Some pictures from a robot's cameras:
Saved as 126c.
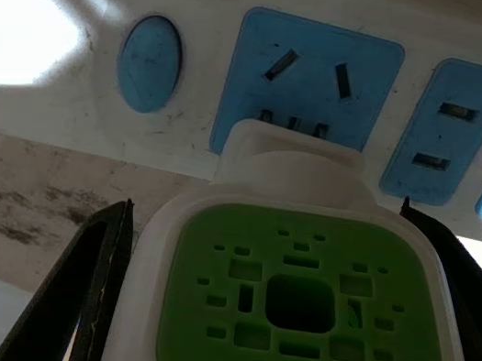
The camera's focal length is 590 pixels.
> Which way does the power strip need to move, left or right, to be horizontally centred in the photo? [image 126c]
Right.
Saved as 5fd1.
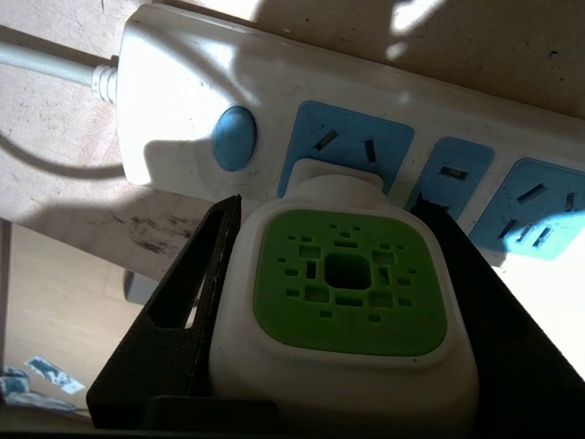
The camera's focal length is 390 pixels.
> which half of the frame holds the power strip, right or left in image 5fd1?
Right.
